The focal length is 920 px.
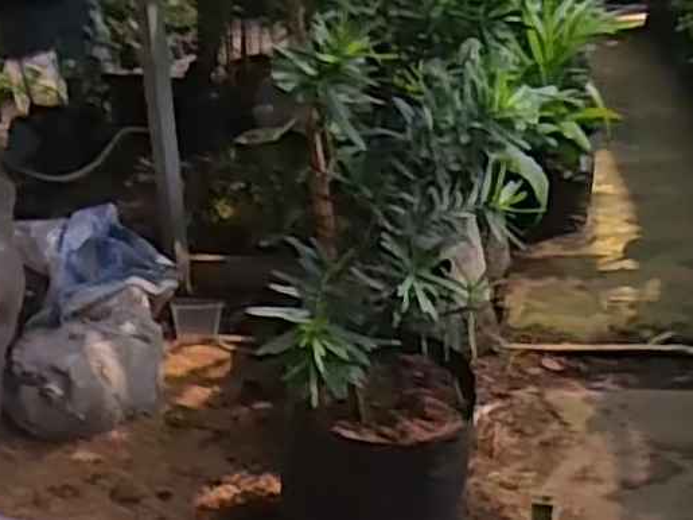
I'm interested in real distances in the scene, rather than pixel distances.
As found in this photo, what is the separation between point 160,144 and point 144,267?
0.966ft

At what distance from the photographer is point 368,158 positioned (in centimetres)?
109.0

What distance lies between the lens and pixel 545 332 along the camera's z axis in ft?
5.917

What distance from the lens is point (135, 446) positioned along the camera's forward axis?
1.570 meters

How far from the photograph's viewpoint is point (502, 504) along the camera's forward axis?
4.059 ft

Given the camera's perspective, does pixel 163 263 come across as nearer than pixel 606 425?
No

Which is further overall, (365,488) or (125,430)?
(125,430)

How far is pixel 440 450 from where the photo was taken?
3.730ft

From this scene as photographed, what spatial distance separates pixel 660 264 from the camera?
1.946 metres

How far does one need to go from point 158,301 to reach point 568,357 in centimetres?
79.7

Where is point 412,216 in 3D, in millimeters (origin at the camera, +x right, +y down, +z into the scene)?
(79, -53, 1119)

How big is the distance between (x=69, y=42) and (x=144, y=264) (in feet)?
2.691

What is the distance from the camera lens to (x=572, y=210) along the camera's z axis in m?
2.137

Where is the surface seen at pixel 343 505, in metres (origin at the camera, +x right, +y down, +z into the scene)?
(-0.003, 0.300, 1.130)

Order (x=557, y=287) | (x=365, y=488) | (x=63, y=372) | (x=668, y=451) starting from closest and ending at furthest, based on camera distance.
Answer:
(x=365, y=488) → (x=668, y=451) → (x=63, y=372) → (x=557, y=287)

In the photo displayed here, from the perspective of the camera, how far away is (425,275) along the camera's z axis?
1097 mm

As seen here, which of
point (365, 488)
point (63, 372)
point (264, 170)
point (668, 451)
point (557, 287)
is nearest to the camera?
point (365, 488)

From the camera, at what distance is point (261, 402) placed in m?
1.602

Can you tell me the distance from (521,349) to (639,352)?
211mm

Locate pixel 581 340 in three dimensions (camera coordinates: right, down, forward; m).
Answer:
(0.444, 0.151, 1.758)

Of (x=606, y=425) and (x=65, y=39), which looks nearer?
(x=606, y=425)

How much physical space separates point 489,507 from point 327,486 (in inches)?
9.39
